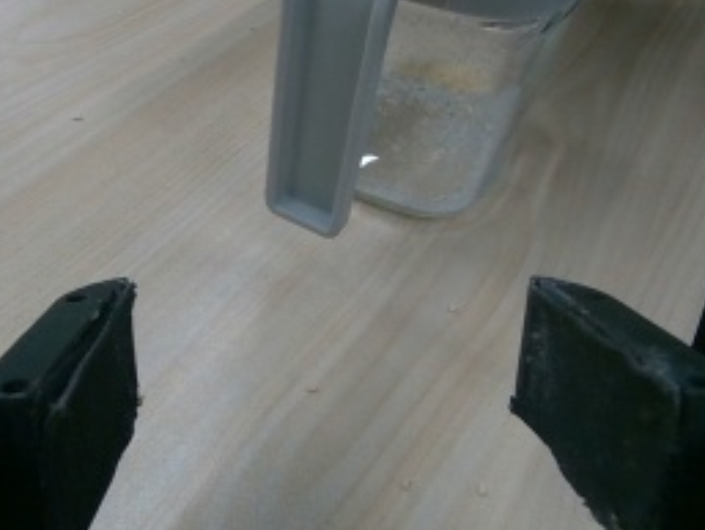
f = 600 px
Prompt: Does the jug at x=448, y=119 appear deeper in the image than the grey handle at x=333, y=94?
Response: Yep

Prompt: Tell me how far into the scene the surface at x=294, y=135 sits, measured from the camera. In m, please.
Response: Roughly 0.14 m.

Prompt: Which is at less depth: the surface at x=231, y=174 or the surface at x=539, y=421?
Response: The surface at x=539, y=421 is closer.

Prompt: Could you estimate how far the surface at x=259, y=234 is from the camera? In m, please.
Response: The camera is 0.18 m from the surface at x=259, y=234.

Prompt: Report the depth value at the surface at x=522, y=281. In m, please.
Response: The camera is 0.18 m from the surface at x=522, y=281.

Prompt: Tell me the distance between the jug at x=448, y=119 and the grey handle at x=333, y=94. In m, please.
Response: I get 0.04 m.

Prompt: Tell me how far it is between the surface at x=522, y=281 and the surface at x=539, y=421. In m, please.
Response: About 0.09 m, straight-line.

